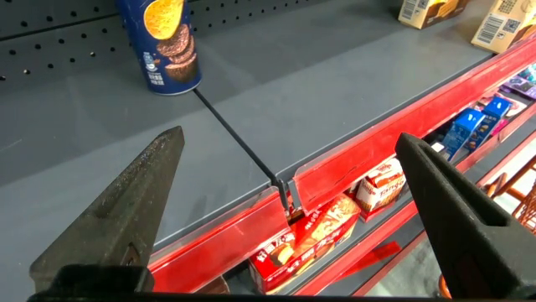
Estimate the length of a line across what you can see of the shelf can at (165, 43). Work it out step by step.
Physical span: about 5.7 cm
Endpoints: (135, 49), (193, 38)
Span in pixels = sqrt((193 - 135)^2 + (49 - 38)^2) = 59 px
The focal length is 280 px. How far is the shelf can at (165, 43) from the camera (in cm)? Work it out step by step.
Depth = focal length * physical span / span in pixels = 280 * 5.7 / 59 = 27.1 cm
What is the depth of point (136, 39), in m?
0.256
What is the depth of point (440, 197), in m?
0.092
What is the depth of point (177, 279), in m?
0.193
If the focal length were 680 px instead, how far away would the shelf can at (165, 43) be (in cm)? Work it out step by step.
Depth = focal length * physical span / span in pixels = 680 * 5.7 / 59 = 65.7 cm
